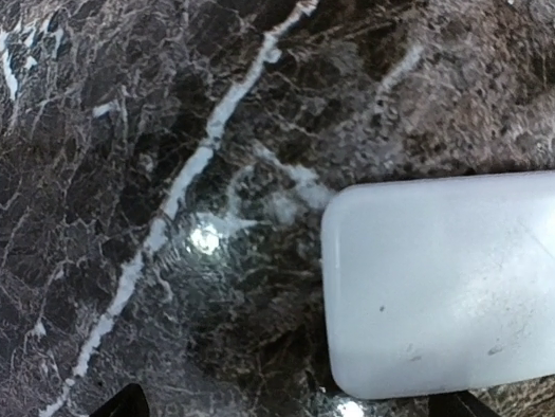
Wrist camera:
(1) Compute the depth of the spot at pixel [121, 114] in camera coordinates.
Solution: 10.6 centimetres
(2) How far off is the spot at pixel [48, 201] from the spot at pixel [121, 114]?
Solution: 4.5 centimetres
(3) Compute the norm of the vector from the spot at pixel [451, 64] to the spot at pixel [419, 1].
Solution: 2.0 centimetres
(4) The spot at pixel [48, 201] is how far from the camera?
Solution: 11.6 centimetres
